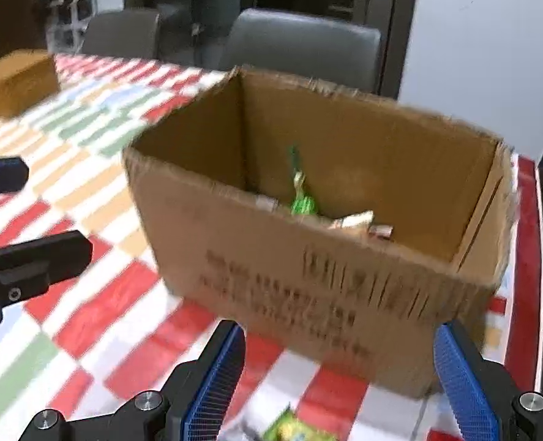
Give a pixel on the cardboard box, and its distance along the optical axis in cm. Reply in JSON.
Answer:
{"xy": [329, 244], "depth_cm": 17.3}

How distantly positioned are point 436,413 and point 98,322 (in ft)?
0.94

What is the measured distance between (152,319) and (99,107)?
49.3cm

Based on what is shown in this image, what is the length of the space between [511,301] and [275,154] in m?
0.27

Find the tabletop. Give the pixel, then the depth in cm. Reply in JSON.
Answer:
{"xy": [102, 330], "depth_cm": 29.7}

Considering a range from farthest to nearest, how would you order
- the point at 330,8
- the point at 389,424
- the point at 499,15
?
the point at 330,8
the point at 499,15
the point at 389,424

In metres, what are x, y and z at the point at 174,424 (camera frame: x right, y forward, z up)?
(-0.023, 0.074, -0.045)

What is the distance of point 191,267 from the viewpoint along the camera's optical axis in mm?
265

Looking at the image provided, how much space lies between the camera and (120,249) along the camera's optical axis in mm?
368

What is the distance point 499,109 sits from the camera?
111.4 centimetres

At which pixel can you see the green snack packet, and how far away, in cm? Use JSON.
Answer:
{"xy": [301, 440], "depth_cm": 21.6}

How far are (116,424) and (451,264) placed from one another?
317 millimetres

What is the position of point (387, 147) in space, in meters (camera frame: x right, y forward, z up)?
(0.091, 0.284, 0.058)

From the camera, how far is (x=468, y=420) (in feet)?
0.25

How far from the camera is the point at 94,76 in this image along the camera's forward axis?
77.4 centimetres

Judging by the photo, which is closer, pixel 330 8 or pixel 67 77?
pixel 67 77

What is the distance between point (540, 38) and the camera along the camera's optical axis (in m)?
0.88

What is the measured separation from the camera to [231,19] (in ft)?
5.36

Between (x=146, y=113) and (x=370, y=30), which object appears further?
(x=370, y=30)

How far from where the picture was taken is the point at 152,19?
83.2 centimetres
